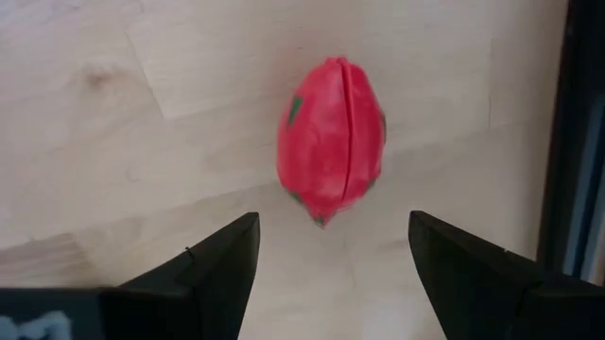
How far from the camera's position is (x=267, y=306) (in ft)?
0.694

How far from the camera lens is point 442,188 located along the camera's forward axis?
0.603 feet

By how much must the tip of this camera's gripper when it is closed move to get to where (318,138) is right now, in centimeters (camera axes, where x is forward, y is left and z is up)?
(1.0, 0.5, 3.1)

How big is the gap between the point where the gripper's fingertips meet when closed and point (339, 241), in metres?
0.089

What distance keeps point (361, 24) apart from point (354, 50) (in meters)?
0.012

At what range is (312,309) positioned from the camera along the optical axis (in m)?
0.216

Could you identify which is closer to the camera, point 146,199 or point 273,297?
point 146,199

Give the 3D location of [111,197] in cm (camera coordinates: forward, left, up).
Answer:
(16.9, 10.7, -1.5)

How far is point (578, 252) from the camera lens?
7.59 inches

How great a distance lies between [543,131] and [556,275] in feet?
0.487

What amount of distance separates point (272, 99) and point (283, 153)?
1.49 inches

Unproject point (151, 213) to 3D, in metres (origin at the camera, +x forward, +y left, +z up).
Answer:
(0.175, 0.087, -0.024)

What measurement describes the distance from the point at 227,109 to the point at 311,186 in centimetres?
6.2

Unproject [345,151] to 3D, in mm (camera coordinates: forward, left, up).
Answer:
(120, -16, 8)

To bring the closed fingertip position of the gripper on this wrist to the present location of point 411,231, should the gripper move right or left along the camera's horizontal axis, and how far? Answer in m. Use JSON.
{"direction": "right", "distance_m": 0.026}

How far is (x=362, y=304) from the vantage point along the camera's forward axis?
21.8 centimetres

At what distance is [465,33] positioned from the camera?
14.8 centimetres

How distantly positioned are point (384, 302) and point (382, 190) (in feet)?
0.305

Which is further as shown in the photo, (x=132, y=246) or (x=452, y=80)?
(x=132, y=246)

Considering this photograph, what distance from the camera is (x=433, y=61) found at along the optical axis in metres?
0.153

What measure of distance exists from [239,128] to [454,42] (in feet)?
0.380

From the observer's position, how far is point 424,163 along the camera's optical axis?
0.577 feet

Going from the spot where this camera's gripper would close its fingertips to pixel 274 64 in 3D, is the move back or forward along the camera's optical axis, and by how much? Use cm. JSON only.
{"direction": "forward", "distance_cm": 3.8}

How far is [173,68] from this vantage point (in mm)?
144
